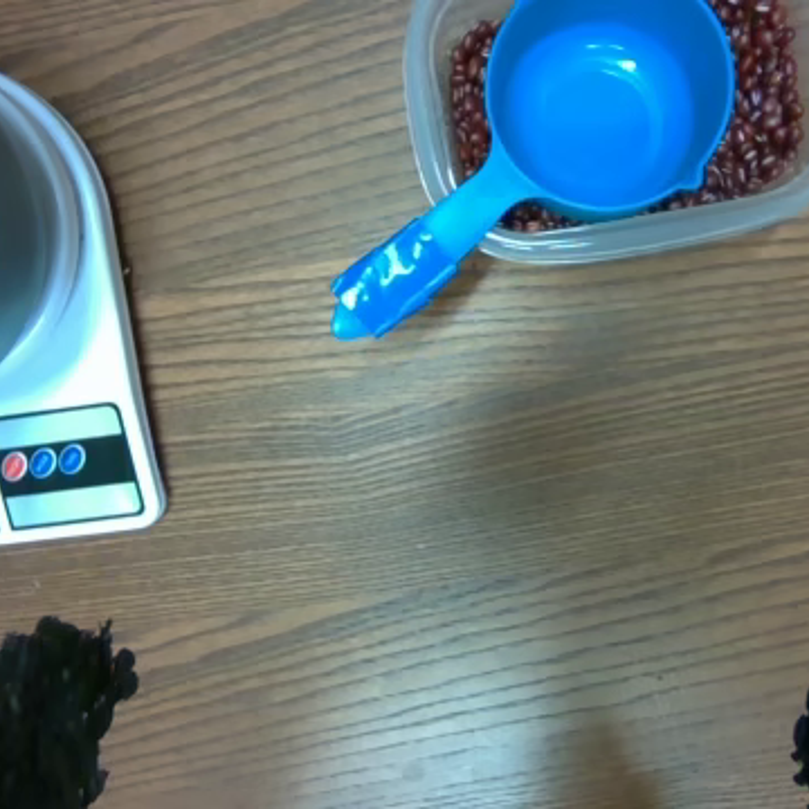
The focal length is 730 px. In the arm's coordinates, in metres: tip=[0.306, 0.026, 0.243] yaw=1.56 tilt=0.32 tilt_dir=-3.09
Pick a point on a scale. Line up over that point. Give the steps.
Scale: pixel (28, 464)
Spot straight below the gripper: (480, 415)
Offset right in the image ≈ -0.210 m
Offset up in the image ≈ -0.023 m
Image right, in the arm's axes = (cos(yaw), sin(yaw)) = (cos(1.56), sin(1.56)) = (0.011, 1.000)
Image up, in the arm's axes = (-sin(yaw), cos(yaw)) = (-1.000, 0.011)
Move = offset right × image right + offset up × image up = -0.210 × (0.011, 1.000) + (-0.023) × (-1.000, 0.011) = (0.021, -0.210) m
New position = tip + move = (0.306, 0.026) + (0.021, -0.210) = (0.327, -0.184) m
Length of the move = √(0.021² + (-0.210)²) = 0.211 m
Lined up to begin with (within 0.02 m)? 0.211 ≥ 0.02, so no
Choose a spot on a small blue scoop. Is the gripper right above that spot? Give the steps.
Small blue scoop: pixel (612, 68)
Spot straight below the gripper: (480, 415)
Offset right in the image ≈ 0.051 m
Offset up in the image ≈ 0.145 m
Image right, in the arm's axes = (cos(yaw), sin(yaw)) = (cos(1.56), sin(1.56)) = (0.011, 1.000)
Image up, in the arm's axes = (-sin(yaw), cos(yaw)) = (-1.000, 0.011)
Move = offset right × image right + offset up × image up = 0.051 × (0.011, 1.000) + 0.145 × (-1.000, 0.011) = (-0.144, 0.053) m
New position = tip + move = (0.306, 0.026) + (-0.144, 0.053) = (0.162, 0.079) m
Length of the move = √((-0.144)² + 0.053²) = 0.153 m
Lined up (within 0.02 m)? 0.153 ≥ 0.02, so no
